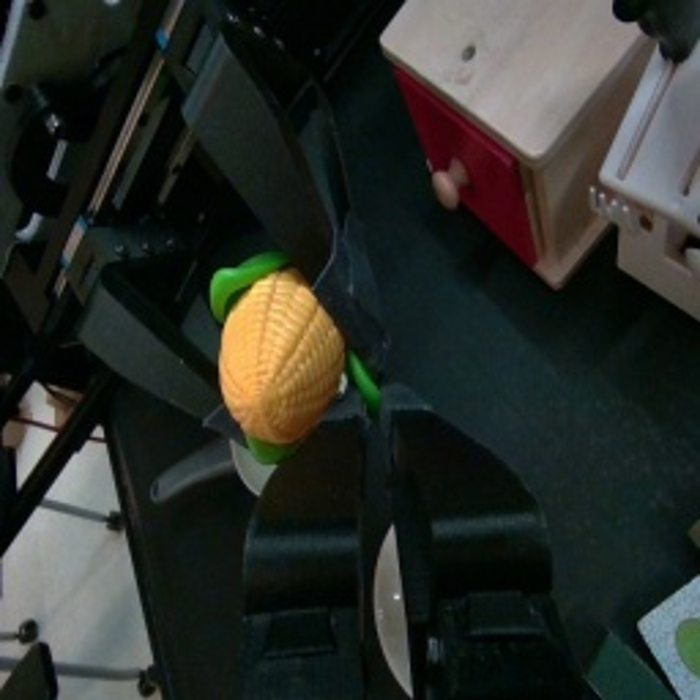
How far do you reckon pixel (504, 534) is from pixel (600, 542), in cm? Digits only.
21.5
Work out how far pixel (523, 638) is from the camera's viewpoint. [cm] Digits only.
6.6
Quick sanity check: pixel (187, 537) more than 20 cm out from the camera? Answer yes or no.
yes
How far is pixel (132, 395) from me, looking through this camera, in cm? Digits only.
50.1
